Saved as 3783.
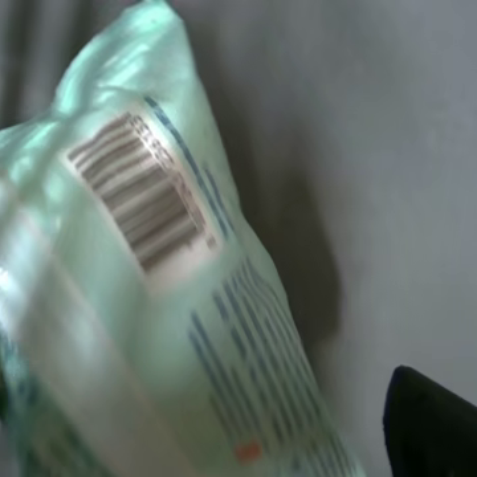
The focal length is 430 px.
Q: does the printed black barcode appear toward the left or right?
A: Left
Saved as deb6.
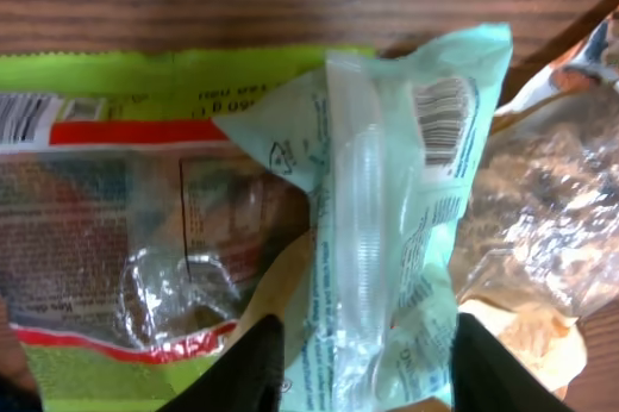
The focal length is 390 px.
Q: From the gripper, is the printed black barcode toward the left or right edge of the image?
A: Right
